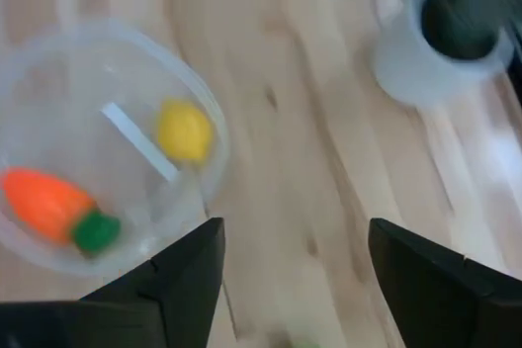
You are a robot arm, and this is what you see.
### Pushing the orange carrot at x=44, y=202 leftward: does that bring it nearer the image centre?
No.

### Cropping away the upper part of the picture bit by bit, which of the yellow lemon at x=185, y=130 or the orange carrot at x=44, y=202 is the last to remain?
The orange carrot.

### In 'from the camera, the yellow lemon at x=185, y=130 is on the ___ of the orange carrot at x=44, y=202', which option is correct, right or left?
Right.

